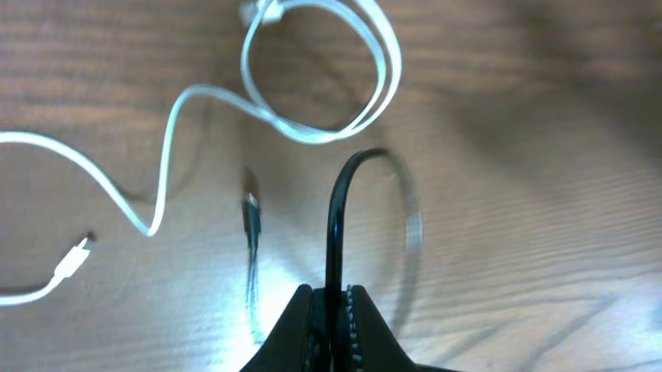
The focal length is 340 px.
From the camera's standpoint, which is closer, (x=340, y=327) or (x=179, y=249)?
(x=340, y=327)

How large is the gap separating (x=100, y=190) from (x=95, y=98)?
5.6 cm

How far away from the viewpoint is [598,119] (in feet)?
0.915

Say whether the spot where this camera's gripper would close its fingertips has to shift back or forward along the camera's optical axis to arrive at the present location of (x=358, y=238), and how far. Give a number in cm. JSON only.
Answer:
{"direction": "forward", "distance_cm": 14.3}

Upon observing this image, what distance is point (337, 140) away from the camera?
234 mm

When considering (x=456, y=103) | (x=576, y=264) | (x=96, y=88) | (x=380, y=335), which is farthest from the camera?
(x=576, y=264)

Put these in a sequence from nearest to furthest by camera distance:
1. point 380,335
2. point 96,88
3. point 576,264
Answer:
point 380,335, point 96,88, point 576,264

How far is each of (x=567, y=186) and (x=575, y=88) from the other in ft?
0.267

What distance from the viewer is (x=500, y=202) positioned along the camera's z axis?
0.261 metres

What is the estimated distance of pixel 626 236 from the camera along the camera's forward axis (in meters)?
0.286

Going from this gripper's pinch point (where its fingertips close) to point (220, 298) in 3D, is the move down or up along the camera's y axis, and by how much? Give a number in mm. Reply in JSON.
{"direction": "down", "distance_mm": 40}

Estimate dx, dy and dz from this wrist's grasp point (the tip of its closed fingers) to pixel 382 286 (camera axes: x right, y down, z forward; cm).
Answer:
(3.6, 3.9, 14.7)

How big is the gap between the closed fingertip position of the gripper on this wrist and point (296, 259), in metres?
0.138

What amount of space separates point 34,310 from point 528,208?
34.5cm

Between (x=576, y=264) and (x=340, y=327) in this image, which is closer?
(x=340, y=327)

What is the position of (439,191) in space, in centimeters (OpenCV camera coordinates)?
(7.8, 0.4, 25.0)

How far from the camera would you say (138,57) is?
208mm

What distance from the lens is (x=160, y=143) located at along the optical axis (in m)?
0.211

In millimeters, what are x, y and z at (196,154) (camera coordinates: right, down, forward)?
(-88, -21, 216)

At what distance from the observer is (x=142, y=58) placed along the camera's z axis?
208mm

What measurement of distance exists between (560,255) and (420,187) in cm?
13.6

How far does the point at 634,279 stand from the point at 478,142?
191 mm

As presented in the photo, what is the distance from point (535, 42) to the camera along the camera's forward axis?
0.871 ft

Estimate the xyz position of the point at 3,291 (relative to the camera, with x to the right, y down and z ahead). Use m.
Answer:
(-0.193, 0.062, 0.196)

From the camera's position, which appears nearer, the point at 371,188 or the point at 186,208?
the point at 186,208

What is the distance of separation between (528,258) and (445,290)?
7.5 centimetres

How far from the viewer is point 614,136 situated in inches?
11.12
